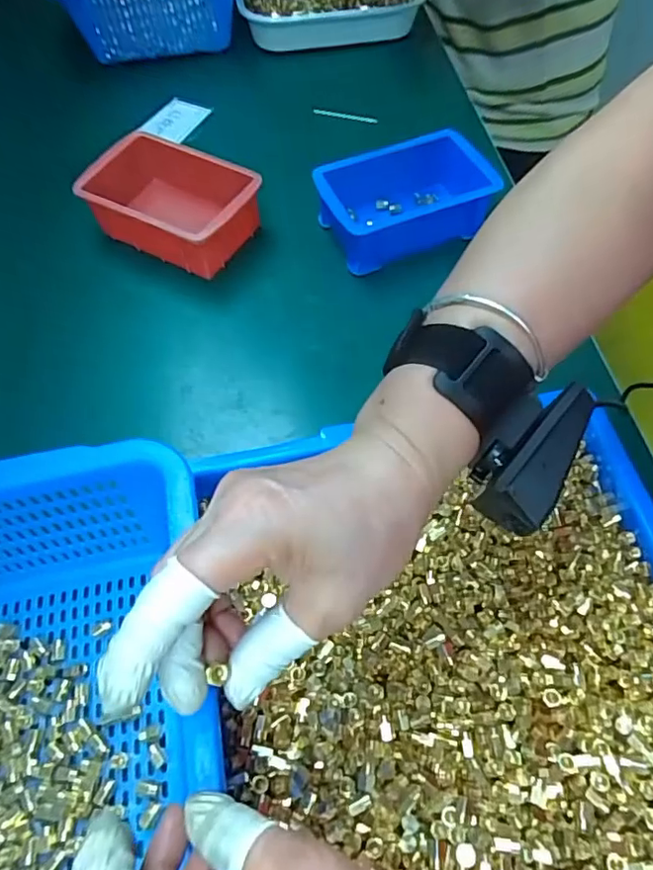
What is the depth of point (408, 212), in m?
0.479
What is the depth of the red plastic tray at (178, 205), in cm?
51.0
